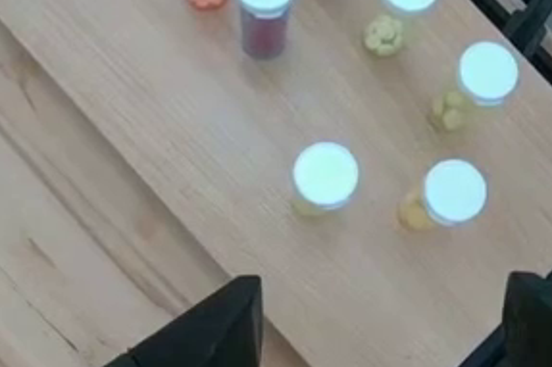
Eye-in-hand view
<question>How far should the jaws open to grab the white cap near (454, 189)? (in millimetres) Use a full sentence.</question>
<answer>Edge to edge, the white cap near (454, 189) spans 26 millimetres.</answer>
<question>Tell me how far into the scene the white cap near (454, 189) sits, measured from the camera. (in millimetres) Use a full sentence.</question>
<answer>In this image, the depth of the white cap near (454, 189) is roughly 259 millimetres.</answer>
